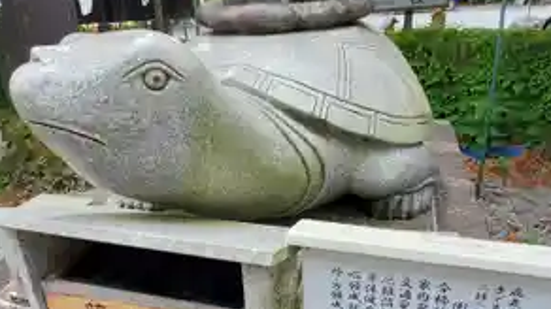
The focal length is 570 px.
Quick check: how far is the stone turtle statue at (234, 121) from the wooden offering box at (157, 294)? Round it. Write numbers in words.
thirty-nine centimetres

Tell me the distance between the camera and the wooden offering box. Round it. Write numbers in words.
one hundred thirteen centimetres

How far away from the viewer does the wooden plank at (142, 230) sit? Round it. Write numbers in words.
ninety-seven centimetres

